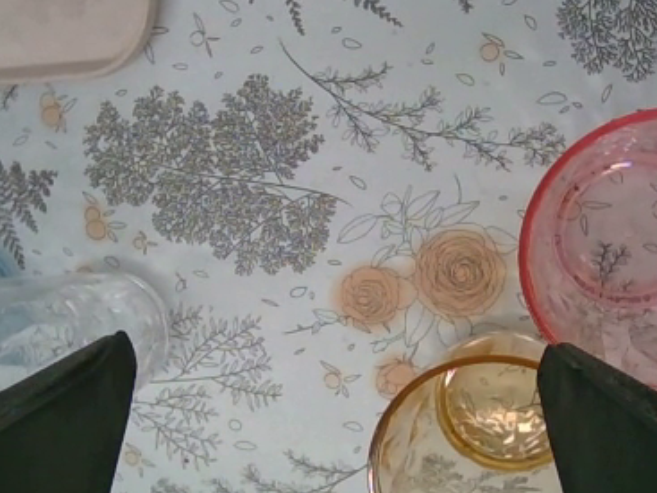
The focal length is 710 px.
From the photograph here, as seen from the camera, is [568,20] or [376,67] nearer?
[568,20]

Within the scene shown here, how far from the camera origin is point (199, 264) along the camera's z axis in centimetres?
33.7

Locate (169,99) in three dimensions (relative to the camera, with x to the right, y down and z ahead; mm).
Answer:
(-74, -68, 332)

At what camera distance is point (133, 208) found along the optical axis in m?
0.344

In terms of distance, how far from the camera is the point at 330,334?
1.059ft

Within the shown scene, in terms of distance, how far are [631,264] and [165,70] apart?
223mm

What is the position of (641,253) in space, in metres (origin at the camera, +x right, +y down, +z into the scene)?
(0.127, 0.003, 0.282)

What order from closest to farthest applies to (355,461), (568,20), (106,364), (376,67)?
(106,364) < (568,20) < (376,67) < (355,461)

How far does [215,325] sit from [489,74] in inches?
6.66

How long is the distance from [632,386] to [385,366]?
0.209 metres

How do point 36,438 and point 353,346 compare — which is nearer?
point 36,438

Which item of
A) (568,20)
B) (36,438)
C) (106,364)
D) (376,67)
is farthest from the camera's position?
(376,67)

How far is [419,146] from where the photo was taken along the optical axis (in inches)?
11.90

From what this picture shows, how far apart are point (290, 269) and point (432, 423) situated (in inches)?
3.68

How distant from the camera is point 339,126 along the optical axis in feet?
1.021

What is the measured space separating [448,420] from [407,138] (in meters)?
0.124

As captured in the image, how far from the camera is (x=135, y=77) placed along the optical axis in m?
0.336

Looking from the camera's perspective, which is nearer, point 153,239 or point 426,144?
point 426,144

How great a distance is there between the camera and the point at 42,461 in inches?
4.13

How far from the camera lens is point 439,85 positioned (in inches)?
11.70

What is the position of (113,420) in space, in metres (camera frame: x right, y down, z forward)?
(-0.042, 0.034, 0.137)

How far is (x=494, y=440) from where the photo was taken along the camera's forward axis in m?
0.304

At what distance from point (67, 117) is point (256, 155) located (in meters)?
0.101
